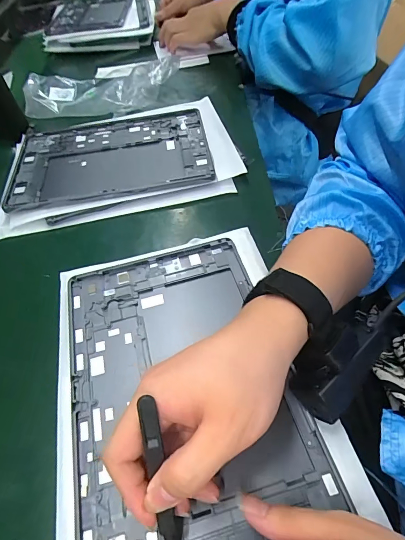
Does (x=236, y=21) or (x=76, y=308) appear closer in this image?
(x=76, y=308)

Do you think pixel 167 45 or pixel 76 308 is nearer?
pixel 76 308

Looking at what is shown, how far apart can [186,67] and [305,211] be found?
20.46 inches

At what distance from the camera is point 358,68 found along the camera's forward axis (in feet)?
1.638

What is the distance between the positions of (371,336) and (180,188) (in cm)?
26.5

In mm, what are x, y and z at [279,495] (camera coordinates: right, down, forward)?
(49, 143, 218)

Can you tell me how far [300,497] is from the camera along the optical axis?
0.215 m

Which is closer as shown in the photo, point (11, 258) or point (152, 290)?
point (152, 290)

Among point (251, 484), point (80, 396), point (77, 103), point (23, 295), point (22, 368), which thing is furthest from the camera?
point (77, 103)

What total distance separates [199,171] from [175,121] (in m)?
0.137

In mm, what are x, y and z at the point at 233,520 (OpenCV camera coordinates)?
(19, 155, 212)

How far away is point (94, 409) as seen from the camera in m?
0.260

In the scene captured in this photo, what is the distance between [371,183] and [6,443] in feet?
1.150

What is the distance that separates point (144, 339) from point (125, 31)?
2.437ft

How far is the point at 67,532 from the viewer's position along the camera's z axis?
0.700 ft

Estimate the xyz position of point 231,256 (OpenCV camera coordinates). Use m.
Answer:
(0.029, -0.014, 0.341)

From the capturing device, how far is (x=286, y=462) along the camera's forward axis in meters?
0.231

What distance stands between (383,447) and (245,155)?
0.343m

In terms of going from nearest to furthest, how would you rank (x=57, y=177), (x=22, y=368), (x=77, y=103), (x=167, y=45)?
(x=22, y=368), (x=57, y=177), (x=77, y=103), (x=167, y=45)

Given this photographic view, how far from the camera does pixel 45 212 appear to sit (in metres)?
0.403

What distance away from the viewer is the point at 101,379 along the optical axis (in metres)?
0.276

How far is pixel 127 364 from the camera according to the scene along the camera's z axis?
283 millimetres

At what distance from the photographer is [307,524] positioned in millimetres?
185
